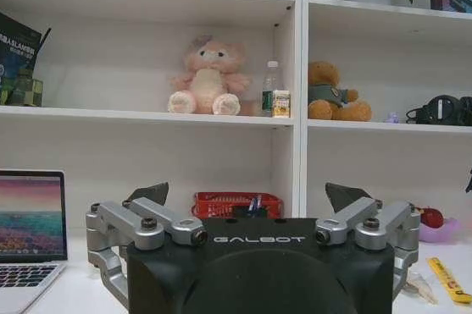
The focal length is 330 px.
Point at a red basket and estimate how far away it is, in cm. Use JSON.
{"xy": [212, 204], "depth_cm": 89.2}
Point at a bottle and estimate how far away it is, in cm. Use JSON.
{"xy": [272, 80], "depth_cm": 98.9}
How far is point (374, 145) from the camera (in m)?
1.159
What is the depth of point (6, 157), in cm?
100.8
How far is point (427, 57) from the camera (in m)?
1.216
